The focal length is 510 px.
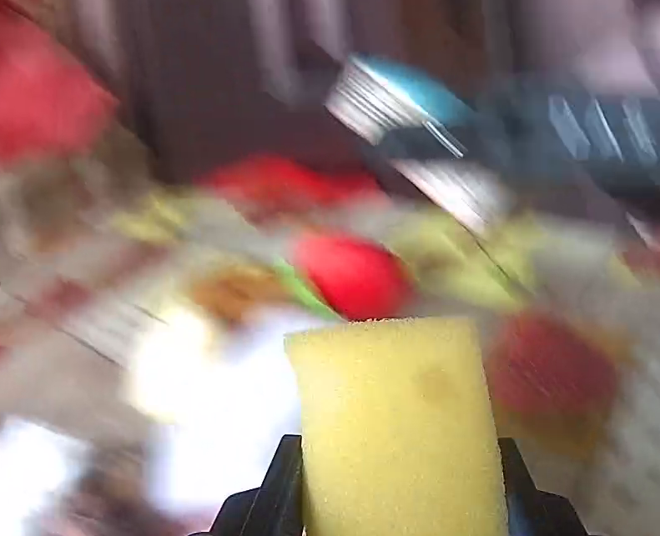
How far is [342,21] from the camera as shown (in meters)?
0.74

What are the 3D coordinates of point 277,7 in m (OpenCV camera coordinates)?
(-0.101, -0.450, 0.801)

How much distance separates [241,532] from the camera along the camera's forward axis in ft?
0.26

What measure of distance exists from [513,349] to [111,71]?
90.5cm

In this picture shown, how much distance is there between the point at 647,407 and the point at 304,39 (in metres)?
0.77

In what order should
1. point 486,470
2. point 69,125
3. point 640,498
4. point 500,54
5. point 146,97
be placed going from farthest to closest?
1. point 146,97
2. point 69,125
3. point 500,54
4. point 640,498
5. point 486,470

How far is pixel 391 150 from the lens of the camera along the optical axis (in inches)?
6.41

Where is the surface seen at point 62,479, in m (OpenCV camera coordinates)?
(-0.107, 0.078, 0.168)

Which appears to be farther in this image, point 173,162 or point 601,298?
point 173,162

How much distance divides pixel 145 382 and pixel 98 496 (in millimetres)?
79

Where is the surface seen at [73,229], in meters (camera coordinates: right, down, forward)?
(-0.369, -0.063, 0.673)

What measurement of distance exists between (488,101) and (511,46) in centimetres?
45.1

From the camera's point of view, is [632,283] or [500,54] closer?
[632,283]

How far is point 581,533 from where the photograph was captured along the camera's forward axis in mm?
72

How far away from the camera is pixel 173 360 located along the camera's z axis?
239 mm

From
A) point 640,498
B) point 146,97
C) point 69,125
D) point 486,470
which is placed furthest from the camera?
point 146,97

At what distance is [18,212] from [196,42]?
43.5cm

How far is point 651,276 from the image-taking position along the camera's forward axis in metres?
0.28

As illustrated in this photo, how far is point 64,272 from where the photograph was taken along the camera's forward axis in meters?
0.53

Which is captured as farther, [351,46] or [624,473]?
[351,46]

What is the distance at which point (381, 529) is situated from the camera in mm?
87

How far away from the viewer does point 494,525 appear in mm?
86

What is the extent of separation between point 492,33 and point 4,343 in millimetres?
557
